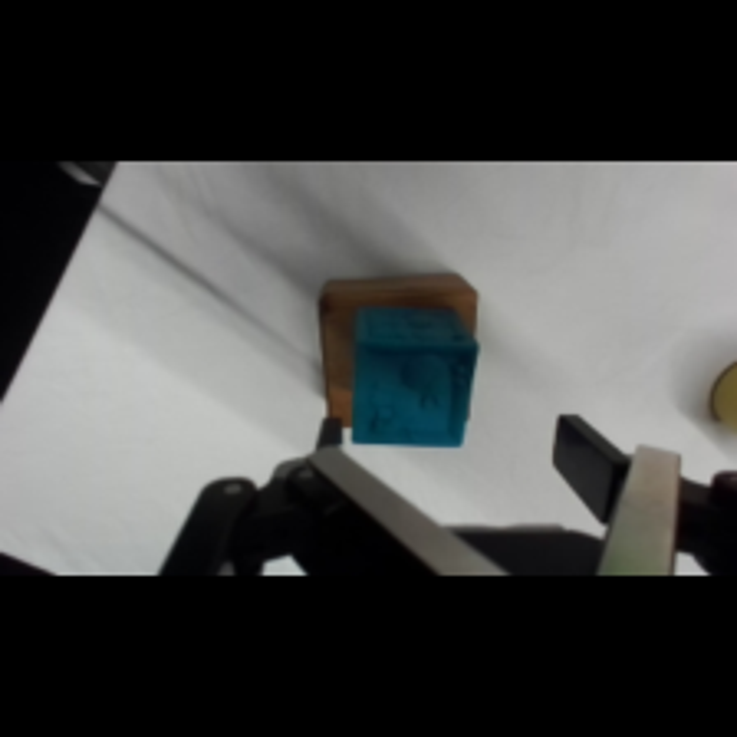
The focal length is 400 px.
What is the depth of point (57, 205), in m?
0.23
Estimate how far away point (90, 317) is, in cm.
25.8
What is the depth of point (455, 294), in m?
0.22
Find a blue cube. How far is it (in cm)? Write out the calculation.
Pixel: (416, 370)
Edges: (357, 375), (472, 380)
Size in pixels = √((472 − 357)² + (380 − 375)²) = 115 px
Physical size ≈ 5.2 cm
Depth = focal length × physical size / size in pixels = 400 × 5.2 / 115 = 18.1 cm
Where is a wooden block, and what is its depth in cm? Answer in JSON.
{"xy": [340, 301], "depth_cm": 21.7}
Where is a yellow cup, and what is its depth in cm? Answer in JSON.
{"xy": [718, 403], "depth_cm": 28.1}
